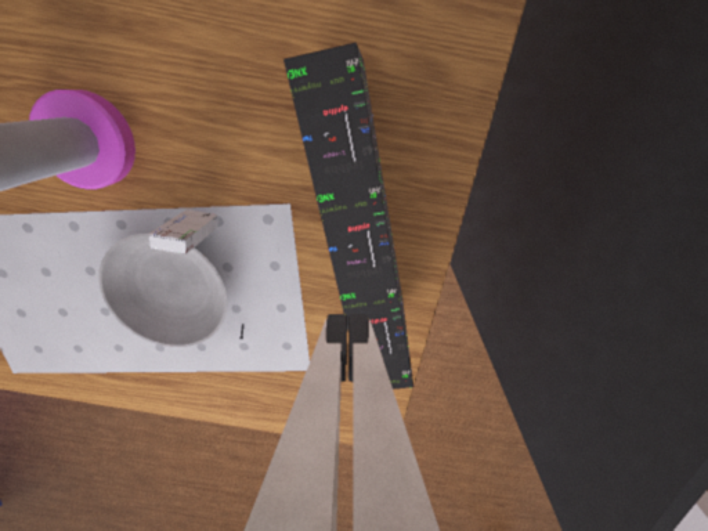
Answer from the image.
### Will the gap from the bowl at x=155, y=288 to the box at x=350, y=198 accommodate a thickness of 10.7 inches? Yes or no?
No.

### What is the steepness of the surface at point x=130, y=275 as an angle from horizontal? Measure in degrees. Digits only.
32

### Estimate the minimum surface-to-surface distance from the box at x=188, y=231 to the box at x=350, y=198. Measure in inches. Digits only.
5.2

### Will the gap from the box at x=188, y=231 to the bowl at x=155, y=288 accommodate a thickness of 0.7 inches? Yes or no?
No.

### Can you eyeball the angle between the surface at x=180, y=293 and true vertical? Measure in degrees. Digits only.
90

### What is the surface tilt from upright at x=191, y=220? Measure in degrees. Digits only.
0

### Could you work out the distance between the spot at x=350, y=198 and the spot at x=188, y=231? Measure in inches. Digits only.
7.2

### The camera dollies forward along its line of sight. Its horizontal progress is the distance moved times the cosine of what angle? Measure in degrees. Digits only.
65

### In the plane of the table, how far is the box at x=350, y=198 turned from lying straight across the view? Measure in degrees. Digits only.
79

